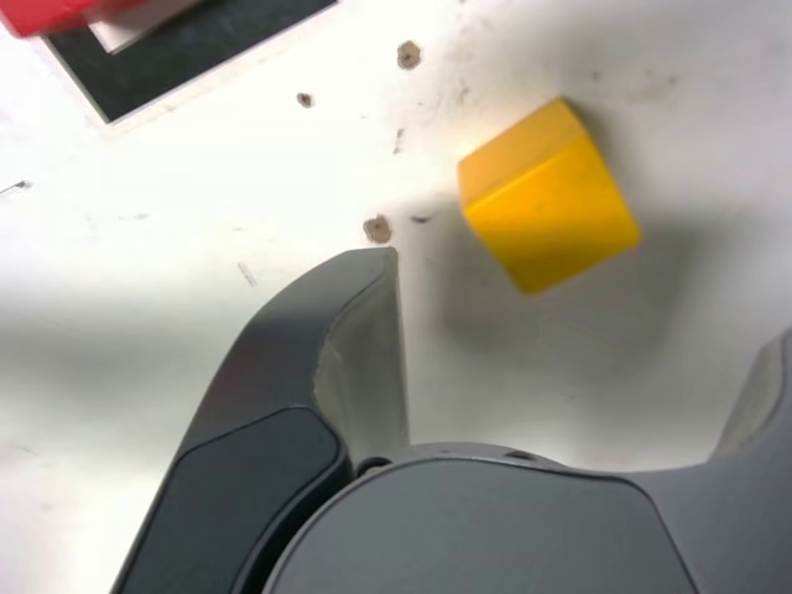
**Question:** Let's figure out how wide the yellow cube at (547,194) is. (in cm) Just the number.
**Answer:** 4

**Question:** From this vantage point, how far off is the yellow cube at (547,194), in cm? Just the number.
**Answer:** 14

